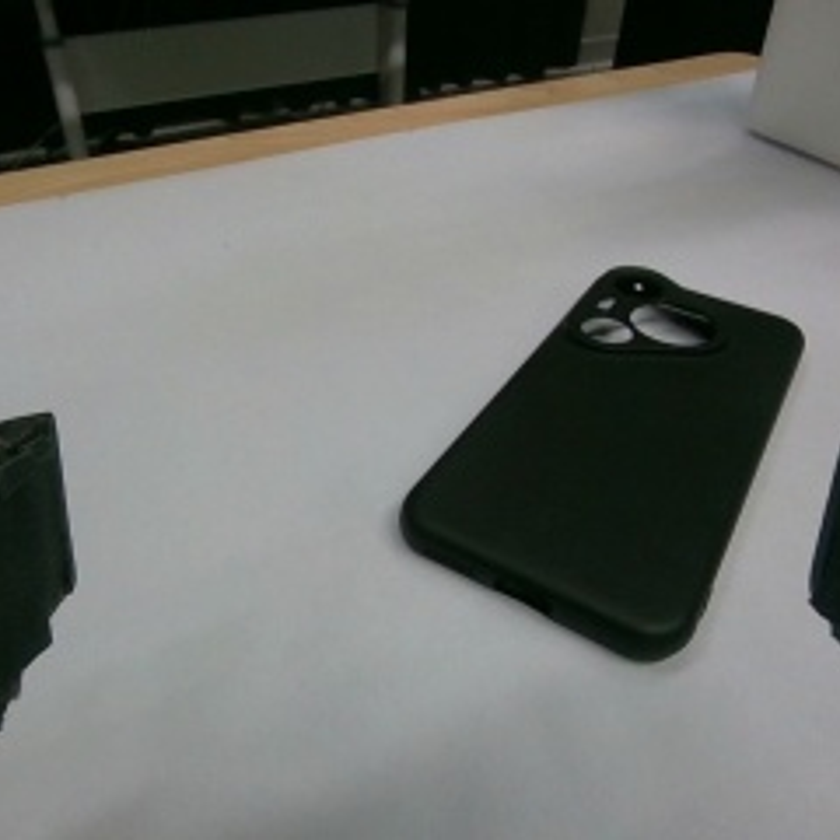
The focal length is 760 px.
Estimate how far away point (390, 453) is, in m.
0.23
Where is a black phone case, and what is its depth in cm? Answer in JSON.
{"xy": [575, 502], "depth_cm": 20.2}
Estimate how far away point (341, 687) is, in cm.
17.0
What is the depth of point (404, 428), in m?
0.24
